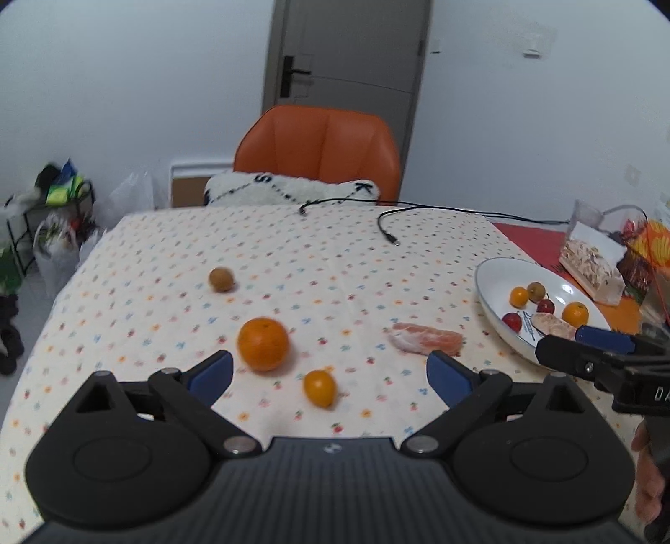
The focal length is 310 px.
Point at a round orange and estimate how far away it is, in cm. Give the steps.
Position in the image: (264, 337)
Edge pixels: (249, 321), (278, 365)
Apparent span = sqrt((278 - 249)^2 + (365 - 321)^2) = 53 px
Real span ≈ 4.0 cm
Depth = focal length * real span / apparent span = 310 * 4.0 / 53 = 23.4 cm
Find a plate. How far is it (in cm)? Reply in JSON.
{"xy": [496, 276], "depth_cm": 36.0}
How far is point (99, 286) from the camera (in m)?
0.285
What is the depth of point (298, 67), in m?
1.343
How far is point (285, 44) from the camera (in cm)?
125.1
